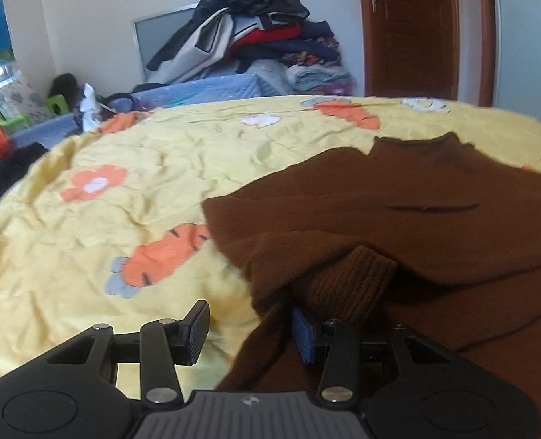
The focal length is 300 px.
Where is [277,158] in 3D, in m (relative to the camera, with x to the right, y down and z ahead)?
(0.009, -0.070, 0.339)

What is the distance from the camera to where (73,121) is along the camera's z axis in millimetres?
795

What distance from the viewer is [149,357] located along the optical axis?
2.86 inches

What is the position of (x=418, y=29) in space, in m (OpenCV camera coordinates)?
(1.223, -1.562, 1.873)

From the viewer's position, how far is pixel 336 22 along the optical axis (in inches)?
75.29

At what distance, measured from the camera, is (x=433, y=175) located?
0.263 meters

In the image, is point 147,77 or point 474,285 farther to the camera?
point 147,77

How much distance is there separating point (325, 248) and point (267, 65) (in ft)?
6.041

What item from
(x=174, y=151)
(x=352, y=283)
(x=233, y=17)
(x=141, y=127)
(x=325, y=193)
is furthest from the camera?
(x=233, y=17)

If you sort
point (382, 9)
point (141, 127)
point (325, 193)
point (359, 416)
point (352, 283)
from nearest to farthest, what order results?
1. point (359, 416)
2. point (352, 283)
3. point (325, 193)
4. point (141, 127)
5. point (382, 9)

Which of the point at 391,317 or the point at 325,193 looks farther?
the point at 325,193

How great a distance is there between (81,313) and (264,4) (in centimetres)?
190.8

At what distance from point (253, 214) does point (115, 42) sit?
253.1 centimetres

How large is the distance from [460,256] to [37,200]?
1.527 feet

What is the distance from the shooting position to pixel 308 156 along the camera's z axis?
0.338 m

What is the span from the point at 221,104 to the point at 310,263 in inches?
19.83

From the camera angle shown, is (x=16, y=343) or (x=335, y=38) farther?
(x=335, y=38)

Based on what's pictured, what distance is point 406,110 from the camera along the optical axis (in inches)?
18.79

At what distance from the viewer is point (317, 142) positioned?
369mm

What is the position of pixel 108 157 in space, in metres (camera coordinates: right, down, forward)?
(-0.248, -0.100, 0.408)

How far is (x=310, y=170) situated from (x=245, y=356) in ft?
0.640

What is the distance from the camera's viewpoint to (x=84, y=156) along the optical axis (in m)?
0.422

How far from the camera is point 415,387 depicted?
5.7 centimetres
